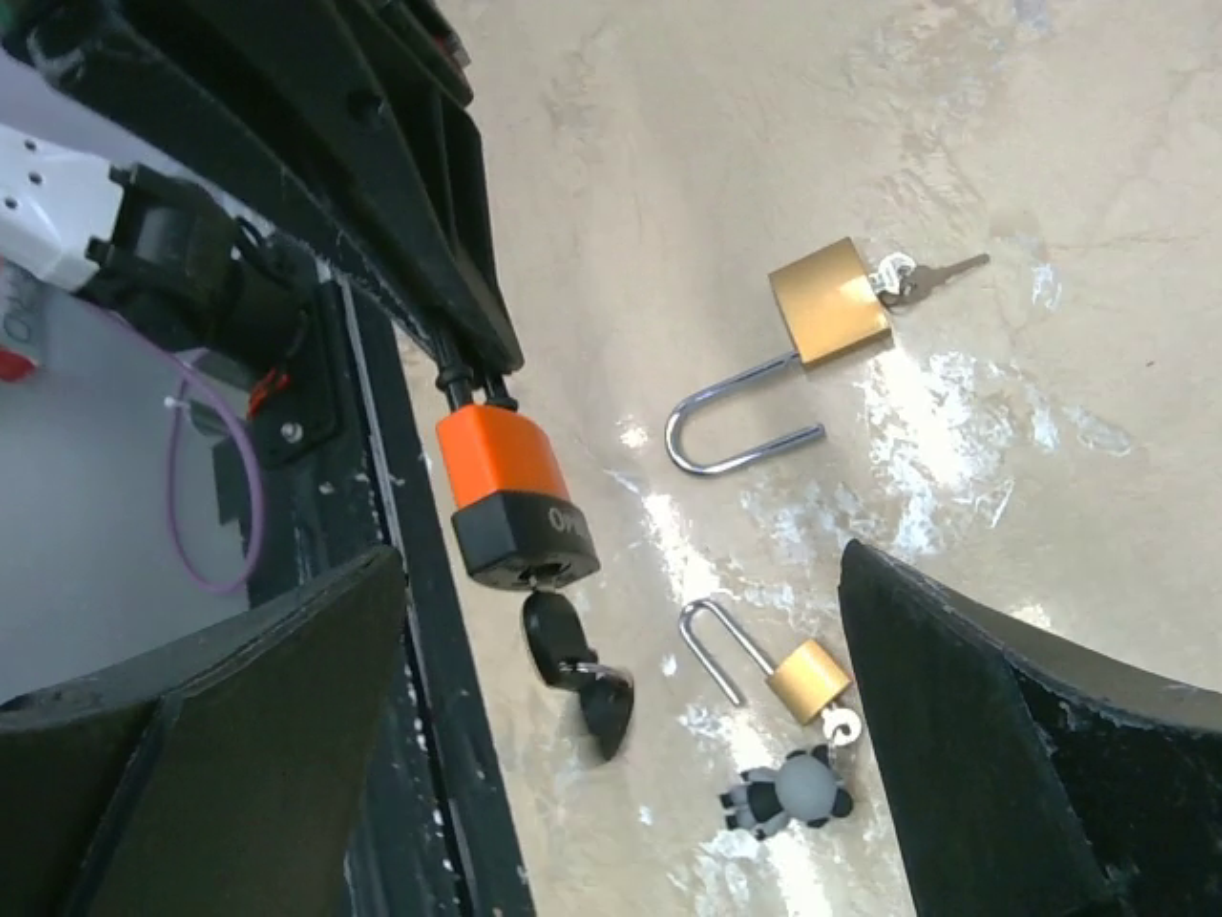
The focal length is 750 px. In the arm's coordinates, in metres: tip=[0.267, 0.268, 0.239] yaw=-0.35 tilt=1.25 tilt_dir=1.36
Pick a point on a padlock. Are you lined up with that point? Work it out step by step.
Padlock: pixel (808, 679)
Going straight down, the gripper lands at: (812, 660)
Offset right in the picture ~ -0.003 m
Offset up in the picture ~ -0.007 m
Picture right, in the arm's axes = (cos(yaw), sin(yaw)) = (cos(-0.35), sin(-0.35)) = (0.939, -0.343)
Picture up, in the arm's axes = (-sin(yaw), cos(yaw)) = (0.343, 0.939)
Move = offset right * picture right + offset up * picture up = -0.003 * (0.939, -0.343) + (-0.007) * (0.343, 0.939) = (-0.005, -0.006) m
Goal = tip + move = (0.267, 0.268) + (-0.005, -0.006) = (0.262, 0.262) m
Distance to move = sqrt((-0.005)**2 + (-0.006)**2) = 0.008 m
Lined up (within 0.02 m)? 0.008 < 0.02, so yes
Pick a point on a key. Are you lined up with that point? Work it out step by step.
Key: pixel (923, 277)
Going straight down, the gripper lands at: (812, 660)
Offset right in the picture ~ 0.069 m
Offset up in the picture ~ 0.178 m
Picture right, in the arm's axes = (cos(yaw), sin(yaw)) = (cos(-0.35), sin(-0.35)) = (0.939, -0.343)
Picture up, in the arm's axes = (-sin(yaw), cos(yaw)) = (0.343, 0.939)
Move = offset right * picture right + offset up * picture up = 0.069 * (0.939, -0.343) + 0.178 * (0.343, 0.939) = (0.126, 0.143) m
Goal = tip + move = (0.267, 0.268) + (0.126, 0.143) = (0.393, 0.411) m
Distance to move = sqrt(0.126**2 + 0.143**2) = 0.191 m
Lined up (within 0.02 m)? 0.191 >= 0.02, so no
